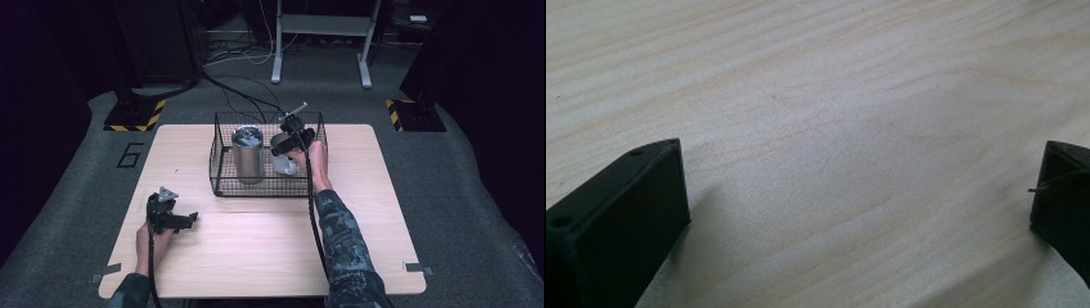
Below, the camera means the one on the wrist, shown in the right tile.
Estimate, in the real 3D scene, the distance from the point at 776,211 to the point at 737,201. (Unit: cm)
Close to 1.2 cm.
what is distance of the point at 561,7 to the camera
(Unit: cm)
The camera is 13.5 cm from the point at 561,7.
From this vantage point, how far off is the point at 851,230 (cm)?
It's roughly 9.9 cm from the lens.
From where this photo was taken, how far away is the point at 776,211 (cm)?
The camera is 10.2 cm from the point at 776,211.
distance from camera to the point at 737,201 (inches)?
Its depth is about 4.1 in.
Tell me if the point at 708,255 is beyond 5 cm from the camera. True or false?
true
